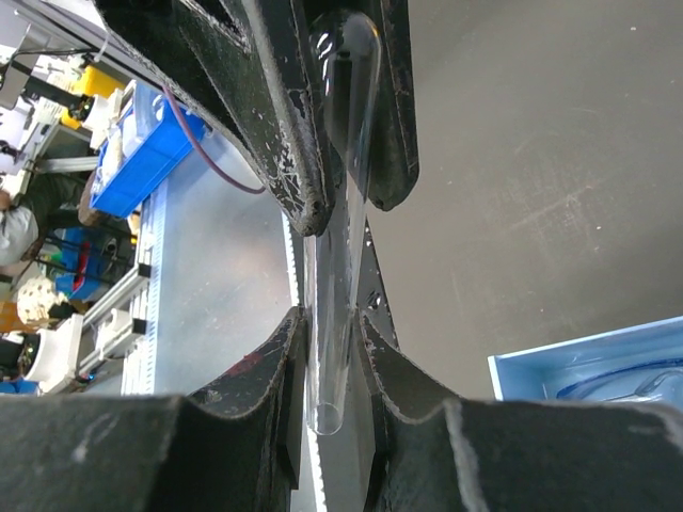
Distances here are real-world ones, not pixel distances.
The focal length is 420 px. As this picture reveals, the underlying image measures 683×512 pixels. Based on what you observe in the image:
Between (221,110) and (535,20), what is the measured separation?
415mm

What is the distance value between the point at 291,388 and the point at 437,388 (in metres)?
0.027

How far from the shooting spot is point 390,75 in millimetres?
88

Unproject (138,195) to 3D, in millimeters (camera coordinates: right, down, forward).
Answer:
(-468, -147, 958)

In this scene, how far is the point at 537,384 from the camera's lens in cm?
28.7

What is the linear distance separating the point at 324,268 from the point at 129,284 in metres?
0.834

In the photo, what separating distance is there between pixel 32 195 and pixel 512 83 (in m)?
2.996

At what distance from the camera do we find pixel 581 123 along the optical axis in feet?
1.108

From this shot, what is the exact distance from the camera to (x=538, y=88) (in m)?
0.374

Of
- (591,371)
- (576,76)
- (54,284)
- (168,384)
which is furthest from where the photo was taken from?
(54,284)

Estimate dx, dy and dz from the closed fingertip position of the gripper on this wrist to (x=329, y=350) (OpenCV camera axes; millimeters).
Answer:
(0, 6, -28)

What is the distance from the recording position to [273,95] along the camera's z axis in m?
0.079

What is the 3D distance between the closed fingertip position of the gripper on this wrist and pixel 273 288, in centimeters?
40.3

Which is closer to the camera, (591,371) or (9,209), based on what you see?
(591,371)

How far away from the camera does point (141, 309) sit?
2.660 feet

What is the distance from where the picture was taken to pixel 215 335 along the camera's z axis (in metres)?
0.606

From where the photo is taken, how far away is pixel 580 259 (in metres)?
0.309

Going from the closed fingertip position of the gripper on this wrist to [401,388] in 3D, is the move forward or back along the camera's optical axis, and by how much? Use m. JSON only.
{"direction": "back", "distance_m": 0.071}

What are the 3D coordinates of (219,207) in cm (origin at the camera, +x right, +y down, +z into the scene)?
(-20.9, -8.9, 71.6)

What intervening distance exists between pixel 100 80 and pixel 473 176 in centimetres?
160.4

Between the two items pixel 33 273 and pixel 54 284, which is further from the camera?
pixel 33 273

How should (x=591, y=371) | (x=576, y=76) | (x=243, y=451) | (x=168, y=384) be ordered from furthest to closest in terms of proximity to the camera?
1. (x=168, y=384)
2. (x=576, y=76)
3. (x=591, y=371)
4. (x=243, y=451)

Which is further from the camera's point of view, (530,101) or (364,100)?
(530,101)

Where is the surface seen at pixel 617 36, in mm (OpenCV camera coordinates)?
(226, -182, 338)

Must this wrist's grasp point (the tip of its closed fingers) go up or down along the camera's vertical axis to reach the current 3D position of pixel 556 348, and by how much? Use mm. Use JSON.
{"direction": "down", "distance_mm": 31}

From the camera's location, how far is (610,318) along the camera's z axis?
284mm

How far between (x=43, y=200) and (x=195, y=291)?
2520mm
